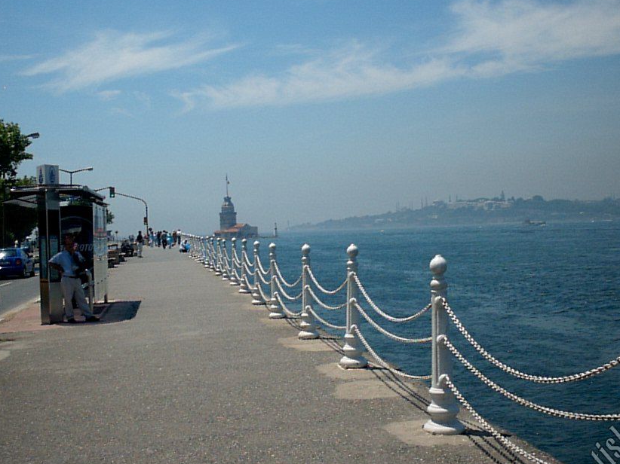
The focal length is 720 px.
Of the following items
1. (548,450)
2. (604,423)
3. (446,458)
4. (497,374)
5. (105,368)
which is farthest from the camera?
(497,374)

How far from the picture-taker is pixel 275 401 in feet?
24.5

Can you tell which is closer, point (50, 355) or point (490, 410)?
point (50, 355)

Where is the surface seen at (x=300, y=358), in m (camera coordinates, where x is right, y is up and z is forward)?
(-0.13, -1.72, 9.87)

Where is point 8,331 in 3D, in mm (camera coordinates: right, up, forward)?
(-5895, -1940, 14120)

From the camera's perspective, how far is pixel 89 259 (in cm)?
1716

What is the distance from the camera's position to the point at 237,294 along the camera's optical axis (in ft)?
64.1

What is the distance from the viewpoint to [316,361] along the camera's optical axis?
9600 millimetres

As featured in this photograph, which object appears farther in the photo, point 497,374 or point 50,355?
point 497,374

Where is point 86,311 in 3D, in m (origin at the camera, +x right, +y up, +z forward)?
(-4.53, -1.61, 14.63)

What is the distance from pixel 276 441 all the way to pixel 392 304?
1108 inches

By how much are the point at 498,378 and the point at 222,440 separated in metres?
12.8

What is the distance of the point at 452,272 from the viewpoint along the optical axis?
5913cm

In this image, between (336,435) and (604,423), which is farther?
(604,423)

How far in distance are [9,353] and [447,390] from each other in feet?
24.9

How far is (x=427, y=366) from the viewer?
17.7 m

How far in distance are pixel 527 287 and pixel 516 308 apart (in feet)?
37.4

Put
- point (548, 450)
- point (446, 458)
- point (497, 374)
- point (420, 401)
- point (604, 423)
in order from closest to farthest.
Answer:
point (446, 458) → point (420, 401) → point (548, 450) → point (604, 423) → point (497, 374)

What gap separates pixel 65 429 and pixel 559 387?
12.4 metres

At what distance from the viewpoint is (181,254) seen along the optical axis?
4910 centimetres

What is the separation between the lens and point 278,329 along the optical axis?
500 inches

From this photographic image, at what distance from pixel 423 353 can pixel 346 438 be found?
14.0 metres

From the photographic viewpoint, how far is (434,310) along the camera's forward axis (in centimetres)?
627
